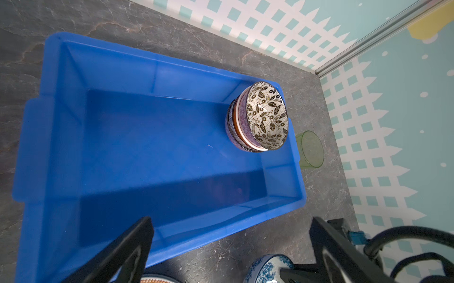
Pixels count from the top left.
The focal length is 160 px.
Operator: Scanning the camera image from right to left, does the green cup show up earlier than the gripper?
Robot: yes
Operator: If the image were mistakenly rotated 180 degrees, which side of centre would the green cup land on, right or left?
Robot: left
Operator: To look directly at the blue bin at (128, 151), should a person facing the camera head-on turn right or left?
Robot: right
